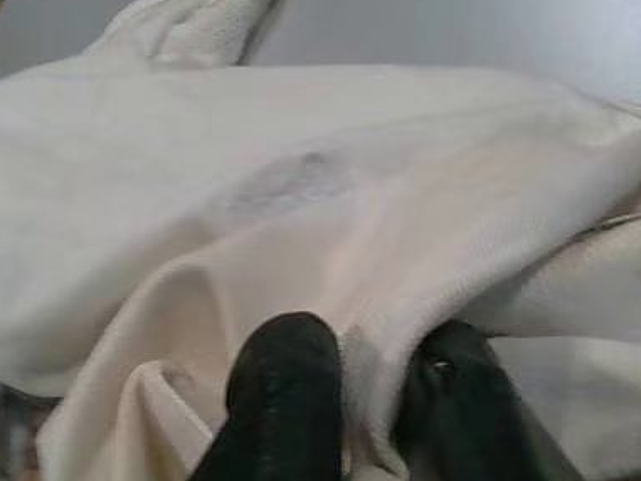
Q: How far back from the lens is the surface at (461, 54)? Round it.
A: approximately 22 cm
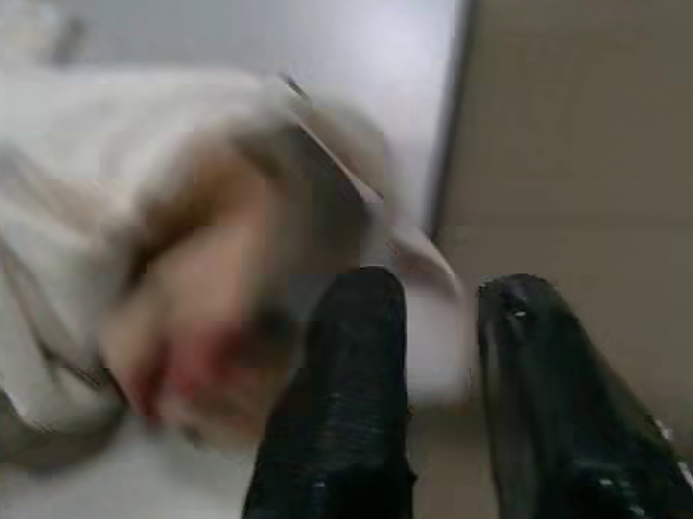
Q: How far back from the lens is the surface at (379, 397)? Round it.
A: approximately 7 cm
